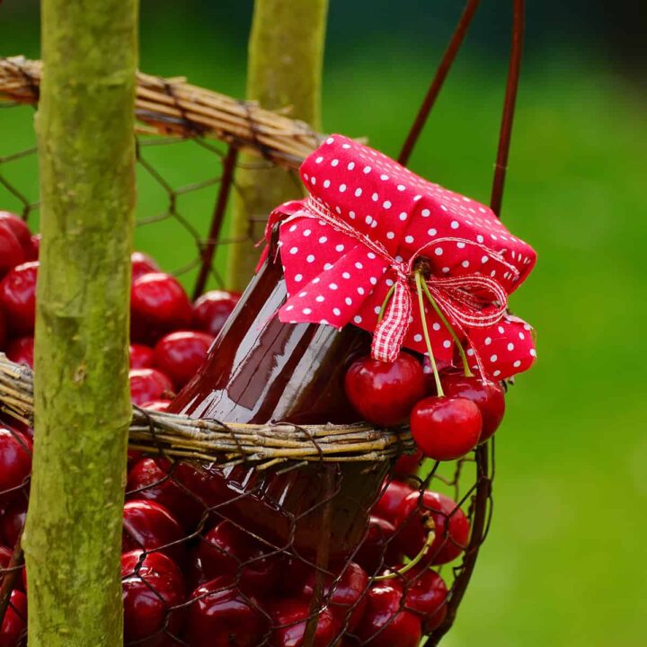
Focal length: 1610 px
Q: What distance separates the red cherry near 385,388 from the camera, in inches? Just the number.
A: 20
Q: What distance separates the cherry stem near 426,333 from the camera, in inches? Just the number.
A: 20
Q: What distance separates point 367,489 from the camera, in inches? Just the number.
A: 21
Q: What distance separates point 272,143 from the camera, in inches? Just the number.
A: 27
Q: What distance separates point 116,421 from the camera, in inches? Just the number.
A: 18
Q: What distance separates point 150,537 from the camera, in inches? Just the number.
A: 21
